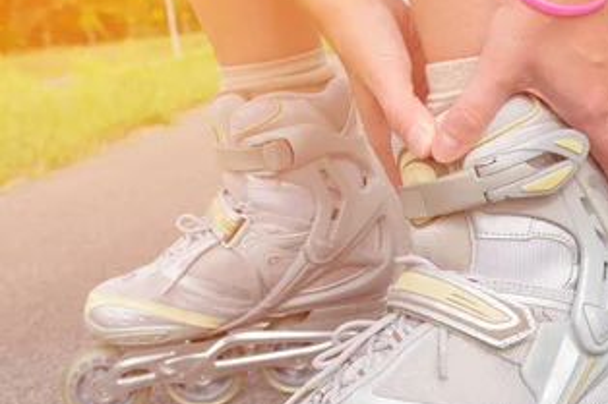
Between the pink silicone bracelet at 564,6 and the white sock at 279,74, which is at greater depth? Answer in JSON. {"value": "white sock"}
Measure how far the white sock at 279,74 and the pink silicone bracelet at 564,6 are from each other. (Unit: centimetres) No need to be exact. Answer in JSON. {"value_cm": 38}
